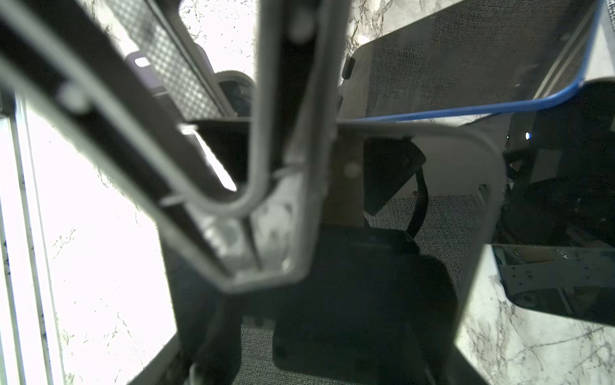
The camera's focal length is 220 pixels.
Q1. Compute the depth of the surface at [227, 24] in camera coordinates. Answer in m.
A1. The surface at [227, 24] sits about 0.254 m away.

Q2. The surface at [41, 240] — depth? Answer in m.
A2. 0.236 m.

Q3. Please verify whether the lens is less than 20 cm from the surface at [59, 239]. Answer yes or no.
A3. no

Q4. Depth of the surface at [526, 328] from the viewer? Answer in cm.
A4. Roughly 27.6 cm.

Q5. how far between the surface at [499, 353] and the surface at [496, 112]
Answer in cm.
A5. Approximately 29.0 cm.

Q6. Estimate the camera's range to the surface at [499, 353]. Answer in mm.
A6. Close to 274 mm.

